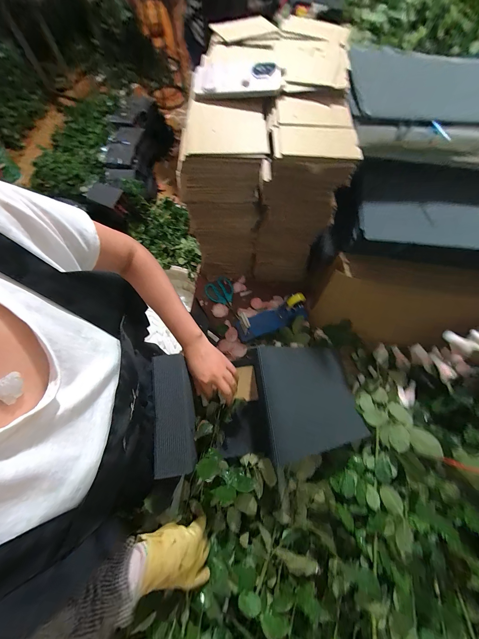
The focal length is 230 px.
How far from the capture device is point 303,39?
1.608 feet

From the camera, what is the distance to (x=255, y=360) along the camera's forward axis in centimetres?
64.7

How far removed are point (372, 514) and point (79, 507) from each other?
0.523m

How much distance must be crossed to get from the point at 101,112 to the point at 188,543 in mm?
2456

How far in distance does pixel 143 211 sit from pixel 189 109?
1.300 metres

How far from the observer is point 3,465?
0.165 meters

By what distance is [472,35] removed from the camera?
777 millimetres

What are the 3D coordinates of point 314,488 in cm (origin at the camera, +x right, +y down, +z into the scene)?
(15.8, 35.3, 48.9)

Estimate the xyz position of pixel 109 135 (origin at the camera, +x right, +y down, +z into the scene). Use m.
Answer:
(-0.918, -1.294, 1.650)

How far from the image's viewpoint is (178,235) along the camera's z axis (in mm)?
1621

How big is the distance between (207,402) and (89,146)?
196.2cm

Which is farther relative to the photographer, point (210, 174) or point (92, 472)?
point (210, 174)

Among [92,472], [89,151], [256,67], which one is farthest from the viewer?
[89,151]

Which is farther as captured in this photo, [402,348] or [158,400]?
[402,348]

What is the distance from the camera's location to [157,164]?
210.5cm

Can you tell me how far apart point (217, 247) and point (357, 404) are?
0.536 meters

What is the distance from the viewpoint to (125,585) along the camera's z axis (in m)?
0.314

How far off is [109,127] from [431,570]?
256.3 centimetres

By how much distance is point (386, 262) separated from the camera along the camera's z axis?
580mm

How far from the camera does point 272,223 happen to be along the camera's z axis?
53.4cm

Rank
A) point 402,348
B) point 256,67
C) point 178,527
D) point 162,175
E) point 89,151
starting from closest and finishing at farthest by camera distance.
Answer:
point 178,527 → point 256,67 → point 402,348 → point 89,151 → point 162,175

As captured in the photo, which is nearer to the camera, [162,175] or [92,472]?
[92,472]

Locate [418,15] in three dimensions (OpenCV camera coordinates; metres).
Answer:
(0.601, -1.022, 0.788)
